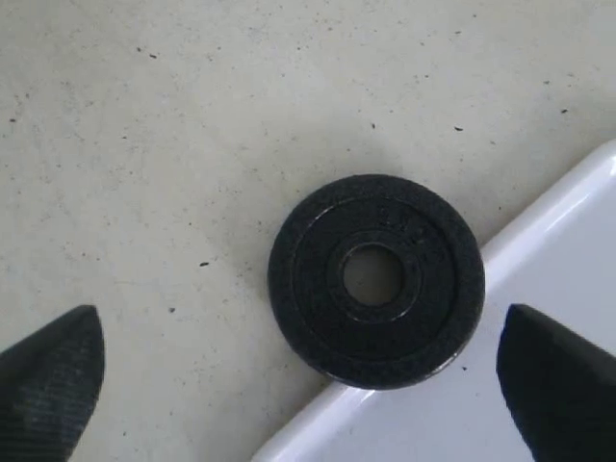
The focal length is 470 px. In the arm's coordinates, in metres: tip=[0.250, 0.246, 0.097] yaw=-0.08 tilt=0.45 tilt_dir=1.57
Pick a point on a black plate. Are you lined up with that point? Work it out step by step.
Black plate: pixel (318, 290)
Going straight down, the gripper lands at: (307, 304)
Offset right in the picture: about 0.005 m
Offset up in the picture: about 0.005 m
Picture right, in the arm's axes = (cos(yaw), sin(yaw)) = (cos(-0.08), sin(-0.08)) = (0.997, -0.080)
Picture up, in the arm's axes = (-sin(yaw), cos(yaw)) = (0.080, 0.997)
Move = offset right * picture right + offset up * picture up = 0.005 * (0.997, -0.080) + 0.005 * (0.080, 0.997) = (0.005, 0.005) m
Target = tip + move = (0.250, 0.246) + (0.005, 0.005) = (0.255, 0.251) m
Distance to move = sqrt(0.005^2 + 0.005^2) = 0.007 m
Lined up (within 0.02 m)? 0.007 < 0.02, so yes
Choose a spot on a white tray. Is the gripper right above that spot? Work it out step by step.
White tray: pixel (462, 415)
Going straight down, the gripper lands at: (307, 304)
Offset right in the picture: about 0.070 m
Offset up in the picture: about -0.049 m
Picture right, in the arm's axes = (cos(yaw), sin(yaw)) = (cos(-0.08), sin(-0.08)) = (0.997, -0.080)
Picture up, in the arm's axes = (-sin(yaw), cos(yaw)) = (0.080, 0.997)
Move = offset right * picture right + offset up * picture up = 0.070 * (0.997, -0.080) + (-0.049) * (0.080, 0.997) = (0.066, -0.054) m
Target = tip + move = (0.250, 0.246) + (0.066, -0.054) = (0.316, 0.192) m
Distance to move = sqrt(0.066^2 + (-0.054)^2) = 0.085 m
Lined up (within 0.02 m)? 0.085 >= 0.02, so no
